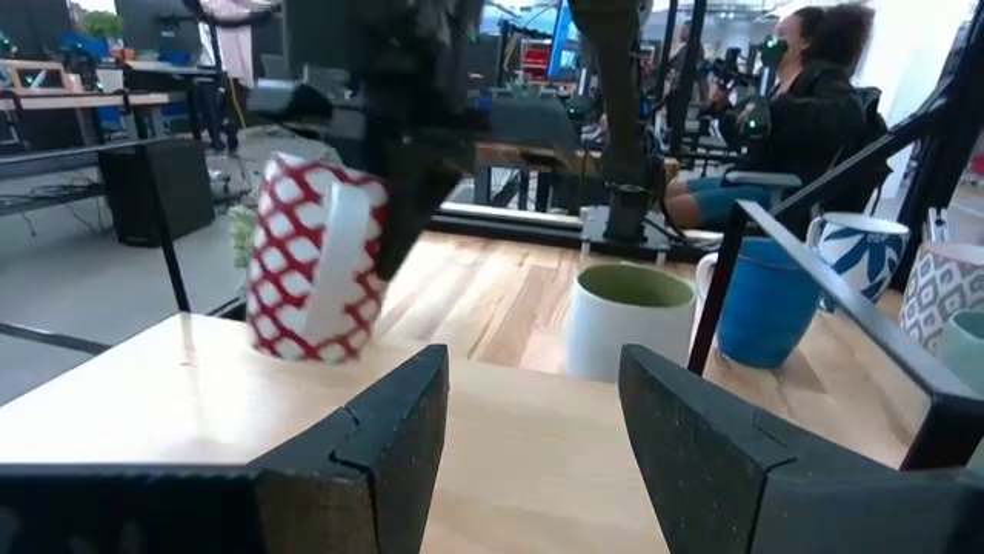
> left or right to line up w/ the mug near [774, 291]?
Looks like right.
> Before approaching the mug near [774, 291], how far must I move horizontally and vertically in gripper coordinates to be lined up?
Shift 8.9 inches right and 3.8 inches down.
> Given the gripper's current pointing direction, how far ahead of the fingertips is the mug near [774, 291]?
About 11.7 inches, forward only.
